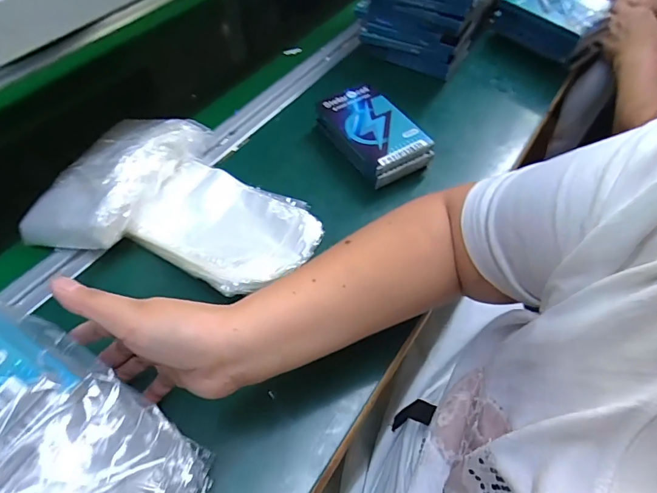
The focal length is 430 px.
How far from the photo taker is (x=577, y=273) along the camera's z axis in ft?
0.729

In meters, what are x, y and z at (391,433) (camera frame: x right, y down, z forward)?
(0.067, 0.200, 0.457)

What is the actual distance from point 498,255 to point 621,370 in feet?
0.318

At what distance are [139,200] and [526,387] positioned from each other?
0.361m

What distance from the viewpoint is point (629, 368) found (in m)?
0.187

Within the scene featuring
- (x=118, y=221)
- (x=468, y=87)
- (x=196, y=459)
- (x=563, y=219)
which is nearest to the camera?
(x=563, y=219)

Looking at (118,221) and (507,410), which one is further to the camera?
(118,221)

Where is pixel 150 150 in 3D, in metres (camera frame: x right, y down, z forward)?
(-0.180, -0.097, 0.432)

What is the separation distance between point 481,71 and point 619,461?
1.832ft

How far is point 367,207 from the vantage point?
0.488 metres

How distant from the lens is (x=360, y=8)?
60.4 centimetres

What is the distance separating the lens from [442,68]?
0.598 m

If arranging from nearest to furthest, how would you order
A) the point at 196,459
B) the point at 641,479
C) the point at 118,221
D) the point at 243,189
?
the point at 641,479
the point at 196,459
the point at 118,221
the point at 243,189

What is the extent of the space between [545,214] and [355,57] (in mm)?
483

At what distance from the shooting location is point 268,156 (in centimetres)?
53.0

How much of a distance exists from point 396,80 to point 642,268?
0.519 m

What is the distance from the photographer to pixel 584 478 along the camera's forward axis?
0.191 metres

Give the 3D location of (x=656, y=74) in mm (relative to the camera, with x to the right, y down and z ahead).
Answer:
(442, -232, 578)

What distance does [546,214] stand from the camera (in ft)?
0.819

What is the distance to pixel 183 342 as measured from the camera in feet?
0.820

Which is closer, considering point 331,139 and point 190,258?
point 190,258

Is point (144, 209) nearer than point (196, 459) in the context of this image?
No

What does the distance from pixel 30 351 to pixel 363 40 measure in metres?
0.578
